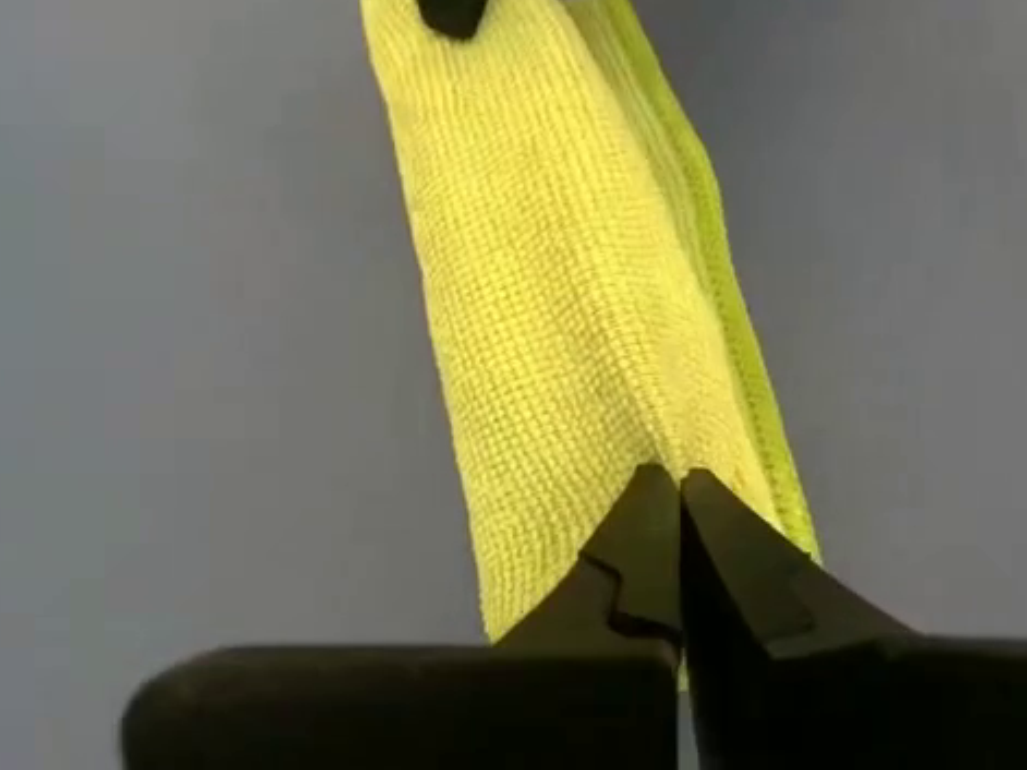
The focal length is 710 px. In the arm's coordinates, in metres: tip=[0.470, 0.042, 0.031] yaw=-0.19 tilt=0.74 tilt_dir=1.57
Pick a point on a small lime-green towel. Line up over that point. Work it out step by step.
Small lime-green towel: at (596, 345)
Spot straight below the gripper: (670, 525)
Error right in the picture: about -0.011 m
Error up in the picture: about 0.029 m
Picture right, in the arm's axes = (cos(yaw), sin(yaw)) = (cos(-0.19), sin(-0.19)) = (0.982, -0.189)
Picture up, in the arm's axes = (-sin(yaw), cos(yaw)) = (0.189, 0.982)
Move = error right * picture right + error up * picture up = -0.011 * (0.982, -0.189) + 0.029 * (0.189, 0.982) = (-0.005, 0.031) m
New position = tip + move = (0.470, 0.042) + (-0.005, 0.031) = (0.465, 0.073) m
Distance to move = sqrt((-0.005)^2 + 0.031^2) = 0.031 m
Lined up before the move (within 0.02 m)? 0.031 >= 0.02, so no
